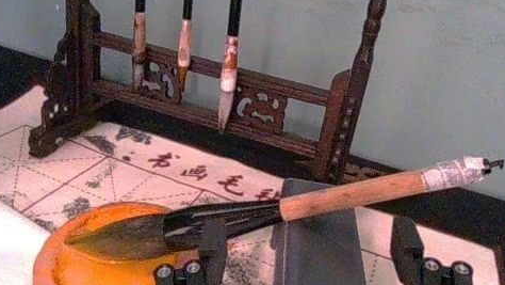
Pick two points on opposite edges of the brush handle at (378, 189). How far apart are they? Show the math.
Real span ~ 11.8 cm
Endpoints: (280, 211), (488, 166)
Span in pixels = sqrt((488 - 280)**2 + (211 - 166)**2) = 213 px
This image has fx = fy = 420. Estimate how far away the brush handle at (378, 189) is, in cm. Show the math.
Depth = focal length * real span / span in pixels = 420 * 11.8 / 213 = 23.3 cm
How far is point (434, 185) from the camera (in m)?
0.225
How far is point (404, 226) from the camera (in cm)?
15.5
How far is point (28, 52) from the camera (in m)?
0.583
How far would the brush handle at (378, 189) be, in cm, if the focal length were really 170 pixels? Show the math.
Depth = focal length * real span / span in pixels = 170 * 11.8 / 213 = 9.4 cm
